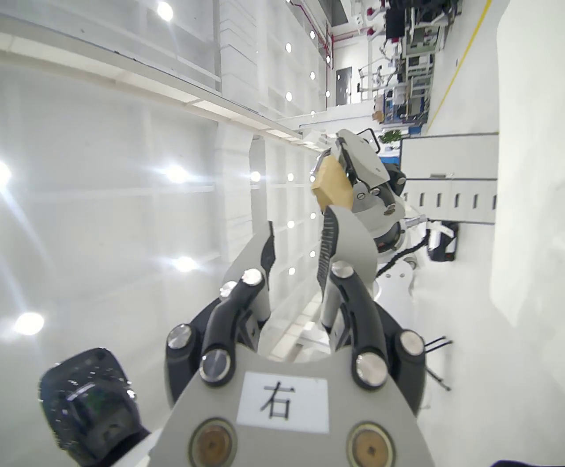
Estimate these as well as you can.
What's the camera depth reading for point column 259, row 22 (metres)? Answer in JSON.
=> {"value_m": 3.68}
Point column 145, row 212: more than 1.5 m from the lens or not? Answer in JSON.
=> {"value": true}
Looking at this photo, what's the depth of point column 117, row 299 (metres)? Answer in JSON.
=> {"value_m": 2.71}
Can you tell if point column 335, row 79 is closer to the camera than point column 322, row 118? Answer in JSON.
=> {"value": false}
